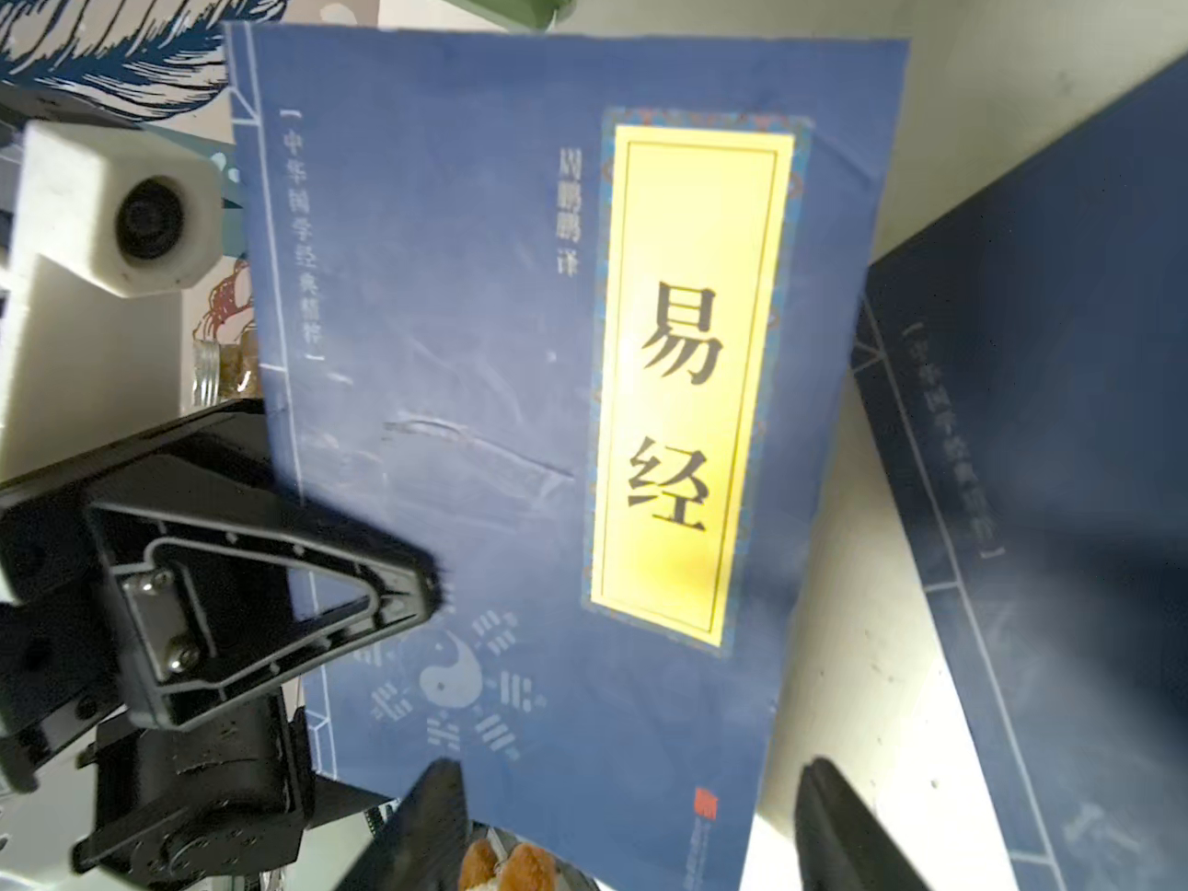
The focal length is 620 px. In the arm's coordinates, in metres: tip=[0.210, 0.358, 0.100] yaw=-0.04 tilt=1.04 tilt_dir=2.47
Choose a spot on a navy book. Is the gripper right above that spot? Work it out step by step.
Navy book: at (562, 230)
Spot straight below the gripper: (919, 678)
Gap right in the image ≈ -0.018 m
Gap up in the image ≈ 0.086 m
Image right, in the arm's axes = (cos(yaw), sin(yaw)) = (cos(-0.04), sin(-0.04)) = (0.999, -0.040)
Image up, in the arm's axes = (-sin(yaw), cos(yaw)) = (0.040, 0.999)
Move = gap right × image right + gap up × image up = -0.018 × (0.999, -0.040) + 0.086 × (0.040, 0.999) = (-0.015, 0.087) m
Goal = tip + move = (0.210, 0.358) + (-0.015, 0.087) = (0.195, 0.445) m
Distance to move = √((-0.015)² + 0.087²) = 0.088 m
Lined up (within 0.02 m)? 0.088 ≥ 0.02, so no
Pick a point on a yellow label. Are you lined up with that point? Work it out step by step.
Yellow label: at (697, 203)
Spot straight below the gripper: (919, 678)
Gap right in the image ≈ 0.004 m
Gap up in the image ≈ 0.087 m
Image right, in the arm's axes = (cos(yaw), sin(yaw)) = (cos(-0.04), sin(-0.04)) = (0.999, -0.040)
Image up, in the arm's axes = (-sin(yaw), cos(yaw)) = (0.040, 0.999)
Move = gap right × image right + gap up × image up = 0.004 × (0.999, -0.040) + 0.087 × (0.040, 0.999) = (0.007, 0.087) m
Goal = tip + move = (0.210, 0.358) + (0.007, 0.087) = (0.217, 0.445) m
Distance to move = √(0.007² + 0.087²) = 0.087 m
Lined up (within 0.02 m)? 0.087 ≥ 0.02, so no
